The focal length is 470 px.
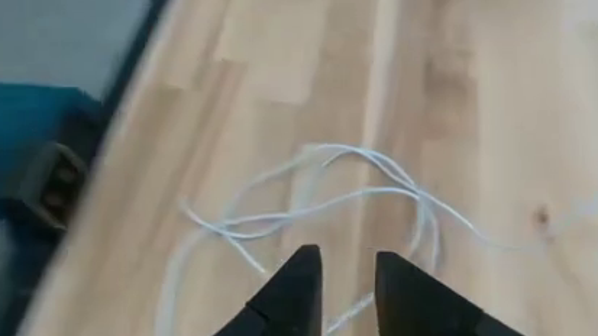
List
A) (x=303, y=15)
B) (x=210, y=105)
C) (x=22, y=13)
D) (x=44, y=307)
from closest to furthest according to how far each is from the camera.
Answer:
(x=44, y=307) < (x=210, y=105) < (x=303, y=15) < (x=22, y=13)

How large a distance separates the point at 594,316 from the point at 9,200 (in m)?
0.349

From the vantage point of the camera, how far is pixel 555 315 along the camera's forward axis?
27.7 centimetres

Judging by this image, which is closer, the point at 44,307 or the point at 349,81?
the point at 44,307

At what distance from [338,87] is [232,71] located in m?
0.086

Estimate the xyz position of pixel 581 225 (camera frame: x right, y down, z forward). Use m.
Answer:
(0.190, 0.039, 0.310)

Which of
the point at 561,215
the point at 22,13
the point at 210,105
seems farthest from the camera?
the point at 22,13

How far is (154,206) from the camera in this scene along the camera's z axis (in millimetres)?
316

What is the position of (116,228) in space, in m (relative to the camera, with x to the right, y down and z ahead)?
(-0.119, 0.040, 0.307)

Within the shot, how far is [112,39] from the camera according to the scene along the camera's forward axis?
1.482 metres

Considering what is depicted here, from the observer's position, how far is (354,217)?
31.3 cm

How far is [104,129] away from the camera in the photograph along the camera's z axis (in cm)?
35.1

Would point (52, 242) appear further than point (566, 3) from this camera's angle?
No

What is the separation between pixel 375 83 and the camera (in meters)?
0.377

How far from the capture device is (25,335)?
271 mm

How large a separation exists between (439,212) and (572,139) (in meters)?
0.126

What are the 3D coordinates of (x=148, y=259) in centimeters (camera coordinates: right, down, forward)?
(-9.5, 5.8, 29.6)

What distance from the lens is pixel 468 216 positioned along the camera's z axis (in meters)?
0.313

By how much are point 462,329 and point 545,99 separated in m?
0.355

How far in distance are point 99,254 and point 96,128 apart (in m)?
0.102

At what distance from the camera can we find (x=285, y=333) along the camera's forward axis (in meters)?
0.065

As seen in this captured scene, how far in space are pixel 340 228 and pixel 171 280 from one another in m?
0.112
